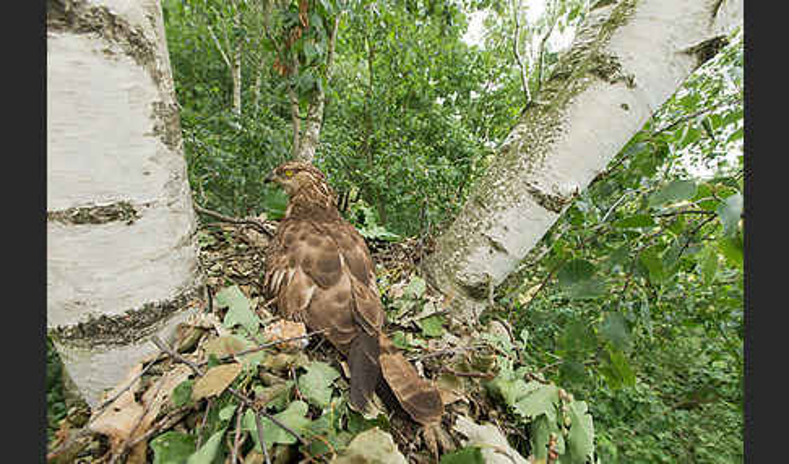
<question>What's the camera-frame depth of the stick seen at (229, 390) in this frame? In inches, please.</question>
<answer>18.5 inches</answer>
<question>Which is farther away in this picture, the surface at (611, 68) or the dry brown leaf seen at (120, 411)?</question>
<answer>The surface at (611, 68)</answer>
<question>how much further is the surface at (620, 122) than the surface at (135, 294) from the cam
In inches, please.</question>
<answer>5.4 inches</answer>
